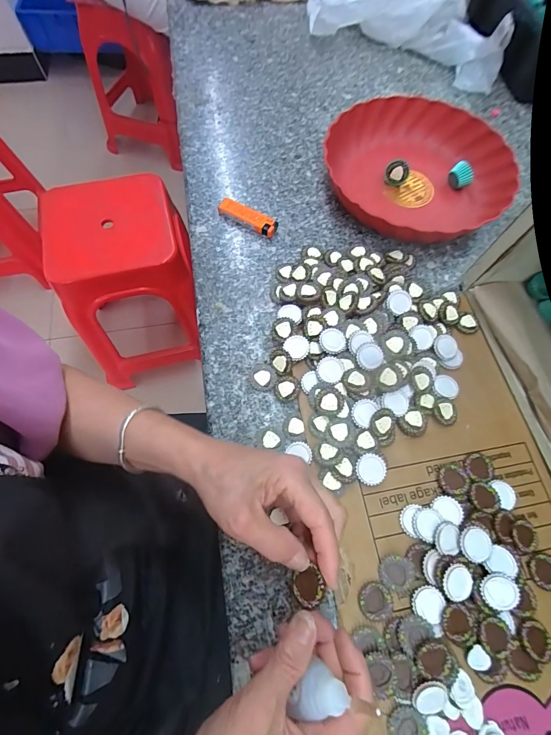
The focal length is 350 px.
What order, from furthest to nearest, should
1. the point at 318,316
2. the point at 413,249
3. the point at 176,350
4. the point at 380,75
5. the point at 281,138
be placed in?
the point at 176,350 > the point at 380,75 > the point at 281,138 > the point at 413,249 > the point at 318,316

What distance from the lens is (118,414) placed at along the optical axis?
0.30 m

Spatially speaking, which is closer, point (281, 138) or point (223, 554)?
point (223, 554)

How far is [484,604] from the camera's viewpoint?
0.29 meters

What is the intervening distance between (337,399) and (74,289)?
2.169 ft

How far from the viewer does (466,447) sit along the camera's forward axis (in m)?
0.34

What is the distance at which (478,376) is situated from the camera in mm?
380

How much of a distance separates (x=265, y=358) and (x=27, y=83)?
7.179 ft

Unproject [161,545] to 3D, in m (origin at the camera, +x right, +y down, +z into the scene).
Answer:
(-0.110, 0.172, 0.336)

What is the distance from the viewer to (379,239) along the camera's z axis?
0.45 metres

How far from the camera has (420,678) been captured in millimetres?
265

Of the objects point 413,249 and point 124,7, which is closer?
point 413,249

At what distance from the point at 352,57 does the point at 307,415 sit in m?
0.64

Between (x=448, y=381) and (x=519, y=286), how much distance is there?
0.503 ft

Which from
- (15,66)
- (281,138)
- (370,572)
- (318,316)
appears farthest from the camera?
(15,66)

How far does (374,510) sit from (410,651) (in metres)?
0.10

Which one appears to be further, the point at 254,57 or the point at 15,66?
the point at 15,66

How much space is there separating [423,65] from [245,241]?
478 mm

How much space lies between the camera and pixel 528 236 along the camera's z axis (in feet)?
1.08

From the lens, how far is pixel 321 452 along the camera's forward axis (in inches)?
12.97

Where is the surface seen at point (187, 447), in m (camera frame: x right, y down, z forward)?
(-0.067, 0.061, 0.266)

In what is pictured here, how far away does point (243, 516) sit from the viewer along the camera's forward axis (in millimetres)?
227

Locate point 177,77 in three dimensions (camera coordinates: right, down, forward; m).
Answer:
(-0.157, -0.467, 0.562)
